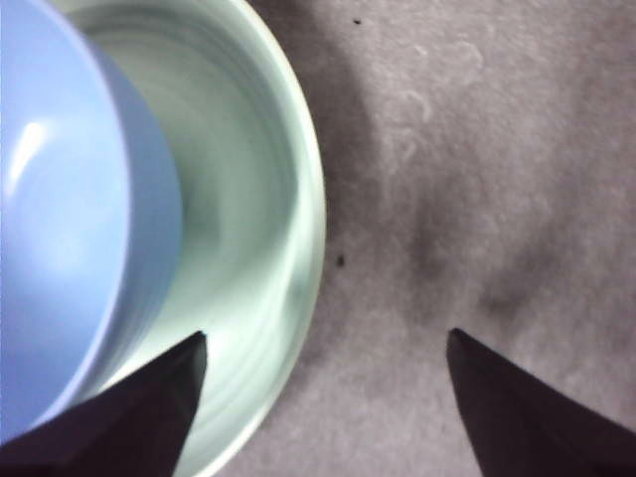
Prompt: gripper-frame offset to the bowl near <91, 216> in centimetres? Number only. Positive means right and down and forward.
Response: (-8.9, -1.8, 5.8)

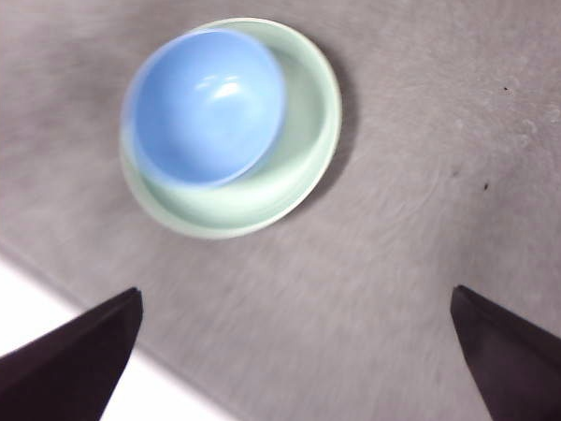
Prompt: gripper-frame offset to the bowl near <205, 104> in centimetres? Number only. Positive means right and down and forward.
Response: (-8.3, -1.4, 28.5)

